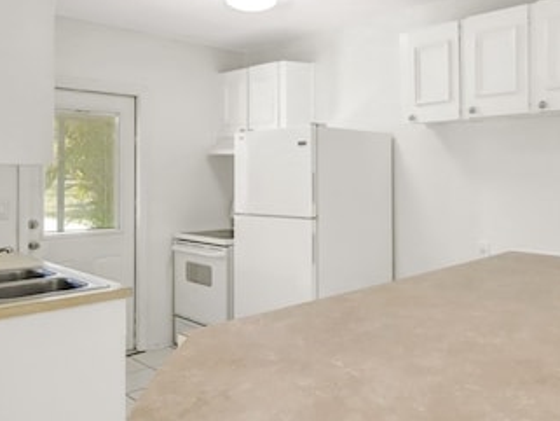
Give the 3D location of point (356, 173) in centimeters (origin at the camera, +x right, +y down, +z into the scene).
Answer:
(48, -23, 336)

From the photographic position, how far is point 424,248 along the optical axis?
135 inches

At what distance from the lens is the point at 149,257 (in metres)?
4.28

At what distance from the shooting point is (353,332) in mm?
1431

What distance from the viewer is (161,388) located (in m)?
1.09

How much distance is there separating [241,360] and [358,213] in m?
2.24

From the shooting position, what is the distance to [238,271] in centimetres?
364

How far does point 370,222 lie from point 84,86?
2.20 m

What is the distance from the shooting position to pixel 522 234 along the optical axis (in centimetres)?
292

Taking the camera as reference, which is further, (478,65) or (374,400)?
(478,65)

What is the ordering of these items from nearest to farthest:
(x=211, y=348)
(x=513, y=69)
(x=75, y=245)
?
(x=211, y=348) → (x=513, y=69) → (x=75, y=245)

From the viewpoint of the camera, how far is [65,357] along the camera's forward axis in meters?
2.20

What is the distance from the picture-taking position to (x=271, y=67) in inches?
160

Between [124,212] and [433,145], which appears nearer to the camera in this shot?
[433,145]

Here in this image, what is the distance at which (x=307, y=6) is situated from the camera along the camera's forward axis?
3.39 meters

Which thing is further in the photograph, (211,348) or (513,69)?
(513,69)

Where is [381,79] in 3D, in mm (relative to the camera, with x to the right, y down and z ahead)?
(692, -890, 3631)

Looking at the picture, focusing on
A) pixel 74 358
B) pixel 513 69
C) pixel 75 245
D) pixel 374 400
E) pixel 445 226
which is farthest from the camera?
pixel 75 245

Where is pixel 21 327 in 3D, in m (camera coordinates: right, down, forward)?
(-0.92, 0.42, 2.10)

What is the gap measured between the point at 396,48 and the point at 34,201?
103 inches

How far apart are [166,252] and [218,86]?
55.6 inches

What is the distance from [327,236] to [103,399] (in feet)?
4.86

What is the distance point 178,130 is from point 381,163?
68.1 inches
